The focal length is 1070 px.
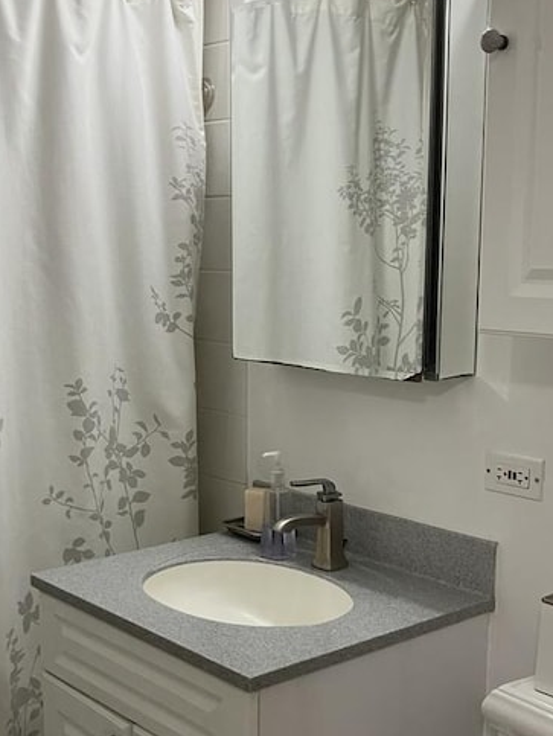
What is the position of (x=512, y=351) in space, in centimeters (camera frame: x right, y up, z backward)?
(38, 2, -175)

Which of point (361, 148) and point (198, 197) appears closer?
point (361, 148)

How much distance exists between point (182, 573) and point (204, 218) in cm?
78

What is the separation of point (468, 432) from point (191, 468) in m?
0.72

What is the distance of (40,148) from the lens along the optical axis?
6.79ft

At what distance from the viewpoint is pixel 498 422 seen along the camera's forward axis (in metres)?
1.79

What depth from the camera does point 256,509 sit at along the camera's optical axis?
6.93ft

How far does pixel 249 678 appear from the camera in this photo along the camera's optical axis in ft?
4.83

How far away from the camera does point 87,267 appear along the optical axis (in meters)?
2.12

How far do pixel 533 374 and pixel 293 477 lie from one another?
636 mm

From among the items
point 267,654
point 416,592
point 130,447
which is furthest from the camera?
point 130,447

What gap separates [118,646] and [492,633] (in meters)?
0.64

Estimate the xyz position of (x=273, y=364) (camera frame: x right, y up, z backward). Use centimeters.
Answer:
(-1, 0, -219)

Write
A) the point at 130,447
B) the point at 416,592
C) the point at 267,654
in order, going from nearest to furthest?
the point at 267,654 → the point at 416,592 → the point at 130,447

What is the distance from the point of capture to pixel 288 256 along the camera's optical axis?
81.6 inches

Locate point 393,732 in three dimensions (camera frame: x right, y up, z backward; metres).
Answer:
(0.19, -0.58, -1.68)

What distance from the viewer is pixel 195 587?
1998mm

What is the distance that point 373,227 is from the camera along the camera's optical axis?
1904 mm

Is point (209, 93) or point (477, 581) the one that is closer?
point (477, 581)

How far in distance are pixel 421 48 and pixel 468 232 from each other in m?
0.30

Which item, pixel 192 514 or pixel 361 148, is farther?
pixel 192 514

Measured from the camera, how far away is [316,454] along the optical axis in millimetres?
2130

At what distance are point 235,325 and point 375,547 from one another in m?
0.53
